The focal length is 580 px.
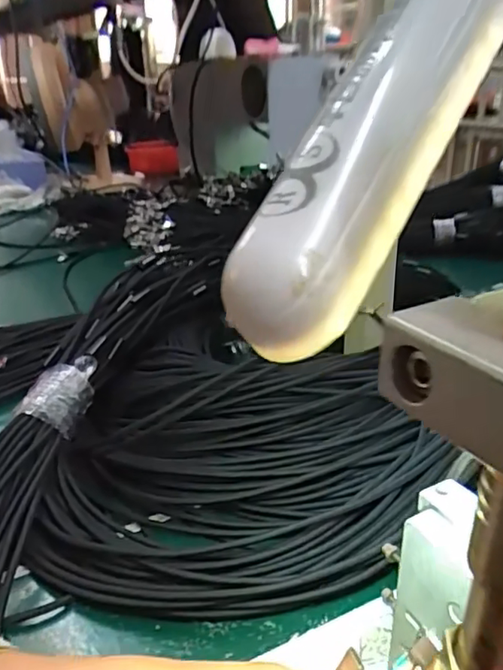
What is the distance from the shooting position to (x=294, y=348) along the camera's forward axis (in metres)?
0.10

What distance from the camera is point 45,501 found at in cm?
33.7

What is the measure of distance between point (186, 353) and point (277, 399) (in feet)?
0.25

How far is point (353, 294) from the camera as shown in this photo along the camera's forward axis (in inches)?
3.78

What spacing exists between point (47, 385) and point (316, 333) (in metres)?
0.33

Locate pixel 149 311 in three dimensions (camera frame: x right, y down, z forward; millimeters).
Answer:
(-77, -18, 447)

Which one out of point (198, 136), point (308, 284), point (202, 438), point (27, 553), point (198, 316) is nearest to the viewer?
point (308, 284)

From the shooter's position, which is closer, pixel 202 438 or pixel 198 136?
pixel 202 438

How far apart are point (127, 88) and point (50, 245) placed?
0.59 metres

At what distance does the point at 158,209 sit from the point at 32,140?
52.13 inches

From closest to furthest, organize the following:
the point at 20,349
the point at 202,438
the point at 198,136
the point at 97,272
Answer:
the point at 202,438 < the point at 20,349 < the point at 97,272 < the point at 198,136

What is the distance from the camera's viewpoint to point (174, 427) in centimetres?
37.4

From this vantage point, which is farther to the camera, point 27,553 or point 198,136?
point 198,136

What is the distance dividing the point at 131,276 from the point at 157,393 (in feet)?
0.43

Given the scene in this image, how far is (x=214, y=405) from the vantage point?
37.7 cm

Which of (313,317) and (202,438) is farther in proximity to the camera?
(202,438)

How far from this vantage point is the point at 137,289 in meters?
0.46

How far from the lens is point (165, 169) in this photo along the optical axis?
1.68 m

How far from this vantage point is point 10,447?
35.5 centimetres

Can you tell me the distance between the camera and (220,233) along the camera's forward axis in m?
0.82

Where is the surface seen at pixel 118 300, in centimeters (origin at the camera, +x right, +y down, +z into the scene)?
(-10.2, -2.6, 45.6)

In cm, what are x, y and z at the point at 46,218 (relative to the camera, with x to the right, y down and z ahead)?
(-44.7, -25.5, 131.0)

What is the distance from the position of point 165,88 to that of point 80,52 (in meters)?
1.34
